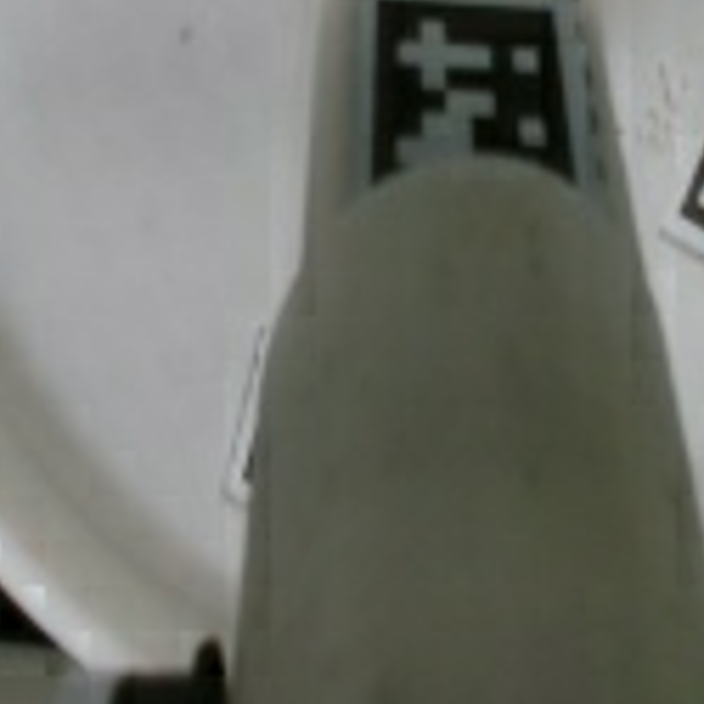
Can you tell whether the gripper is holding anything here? No, it isn't clear
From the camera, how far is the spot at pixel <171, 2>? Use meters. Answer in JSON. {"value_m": 0.143}
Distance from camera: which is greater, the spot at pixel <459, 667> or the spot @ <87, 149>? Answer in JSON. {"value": "spot @ <87, 149>"}
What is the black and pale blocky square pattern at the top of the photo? A printed fiducial marker
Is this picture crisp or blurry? Blurry
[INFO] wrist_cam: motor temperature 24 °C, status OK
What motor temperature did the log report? 24 °C
